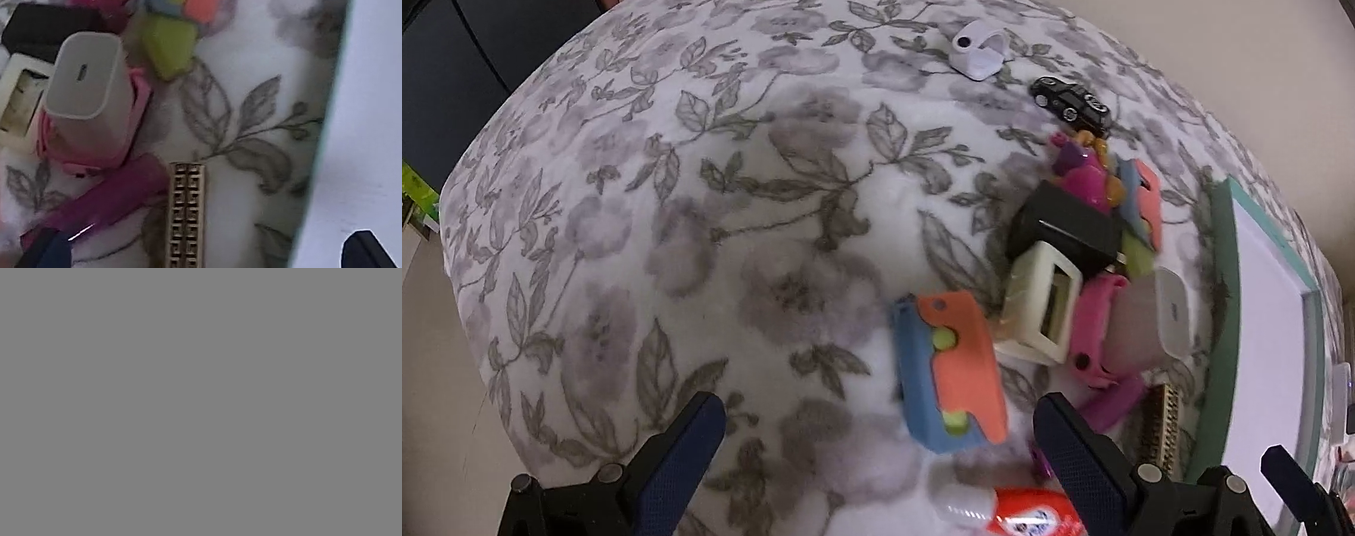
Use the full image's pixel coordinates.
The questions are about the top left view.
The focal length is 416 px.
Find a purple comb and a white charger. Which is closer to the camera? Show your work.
Purple comb: at (101, 205), depth ≈ 18.8 cm
White charger: at (87, 90), depth ≈ 16.0 cm
Comparison: 16.0 < 18.8
Closer to the camera: white charger
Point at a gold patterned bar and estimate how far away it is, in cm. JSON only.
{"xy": [185, 252], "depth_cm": 16.4}
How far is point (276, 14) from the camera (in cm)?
23.8
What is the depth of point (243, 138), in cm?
20.5
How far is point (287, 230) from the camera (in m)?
0.18
